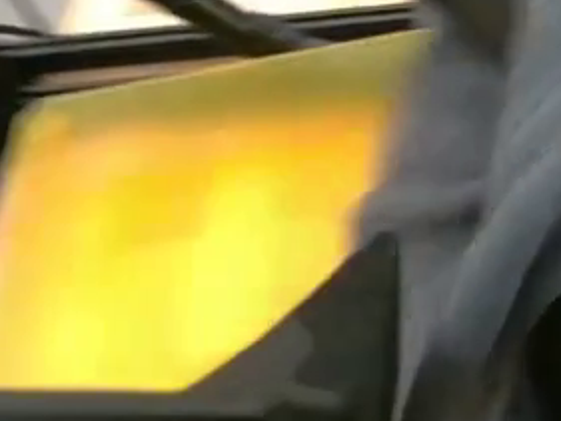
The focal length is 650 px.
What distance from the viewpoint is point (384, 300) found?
81mm

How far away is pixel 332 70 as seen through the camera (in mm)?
442

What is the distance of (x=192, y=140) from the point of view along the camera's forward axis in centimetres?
45.8

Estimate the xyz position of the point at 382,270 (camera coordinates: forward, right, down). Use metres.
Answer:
(0.088, 0.014, 0.008)

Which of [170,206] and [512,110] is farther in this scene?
[170,206]

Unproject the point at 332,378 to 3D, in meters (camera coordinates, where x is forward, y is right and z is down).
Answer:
(0.063, 0.005, 0.016)

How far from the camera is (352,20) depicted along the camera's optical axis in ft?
1.513

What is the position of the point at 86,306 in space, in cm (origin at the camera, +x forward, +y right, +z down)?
(39.7, -10.7, 5.4)

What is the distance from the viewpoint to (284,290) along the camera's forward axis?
1.238 feet

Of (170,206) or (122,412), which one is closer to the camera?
(122,412)

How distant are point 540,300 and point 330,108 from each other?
37.7 cm

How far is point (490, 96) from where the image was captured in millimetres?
114

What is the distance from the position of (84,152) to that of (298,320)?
1.349 ft

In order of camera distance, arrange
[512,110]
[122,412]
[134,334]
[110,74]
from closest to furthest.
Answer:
[122,412]
[512,110]
[134,334]
[110,74]

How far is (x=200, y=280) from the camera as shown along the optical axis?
1.291 feet

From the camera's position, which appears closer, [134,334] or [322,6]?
[134,334]

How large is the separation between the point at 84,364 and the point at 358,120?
223 mm

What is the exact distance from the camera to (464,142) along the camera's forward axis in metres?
0.114

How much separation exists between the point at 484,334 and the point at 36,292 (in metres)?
0.368

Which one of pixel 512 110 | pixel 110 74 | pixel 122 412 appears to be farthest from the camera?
pixel 110 74

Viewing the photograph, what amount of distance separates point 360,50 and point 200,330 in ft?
0.681

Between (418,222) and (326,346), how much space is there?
0.150 feet

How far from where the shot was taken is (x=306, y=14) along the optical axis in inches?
18.53
